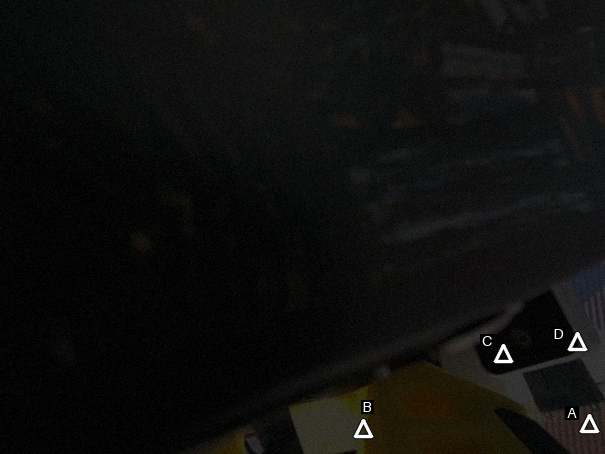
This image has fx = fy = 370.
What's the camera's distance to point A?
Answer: 57.7 cm, roughly.
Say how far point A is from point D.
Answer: ~61.7 cm
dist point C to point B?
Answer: Straight line: 12.7 cm.
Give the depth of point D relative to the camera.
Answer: 14.1 cm from the camera.
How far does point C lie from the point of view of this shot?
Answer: It's about 15.8 cm away.
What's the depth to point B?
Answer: The depth is 6.0 cm.
